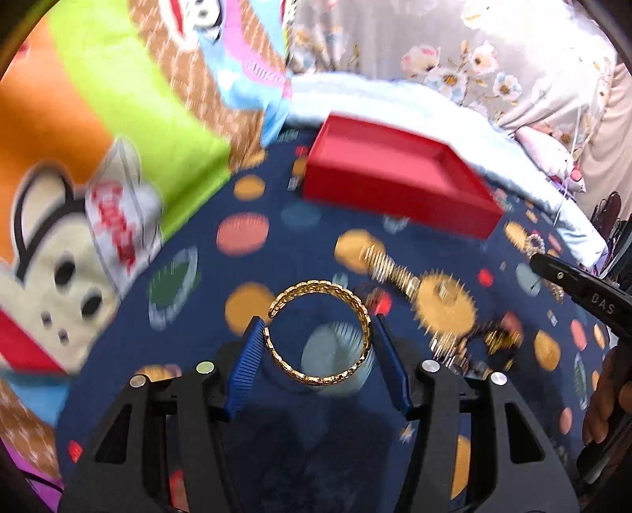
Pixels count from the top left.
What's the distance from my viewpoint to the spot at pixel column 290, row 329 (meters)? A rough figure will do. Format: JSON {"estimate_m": 0.16}
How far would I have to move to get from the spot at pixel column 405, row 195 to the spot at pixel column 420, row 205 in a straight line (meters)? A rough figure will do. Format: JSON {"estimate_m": 0.02}
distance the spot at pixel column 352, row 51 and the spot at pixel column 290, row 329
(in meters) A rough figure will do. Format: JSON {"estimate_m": 1.23}
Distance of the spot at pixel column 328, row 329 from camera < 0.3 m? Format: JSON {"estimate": true}
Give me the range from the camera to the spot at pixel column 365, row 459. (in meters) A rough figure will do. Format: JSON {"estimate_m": 0.10}
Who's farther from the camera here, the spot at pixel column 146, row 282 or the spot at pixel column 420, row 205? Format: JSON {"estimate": "spot at pixel column 420, row 205"}
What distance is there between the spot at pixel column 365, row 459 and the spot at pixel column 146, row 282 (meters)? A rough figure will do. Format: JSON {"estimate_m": 0.20}
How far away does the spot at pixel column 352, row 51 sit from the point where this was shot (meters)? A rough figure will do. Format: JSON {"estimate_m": 0.83}
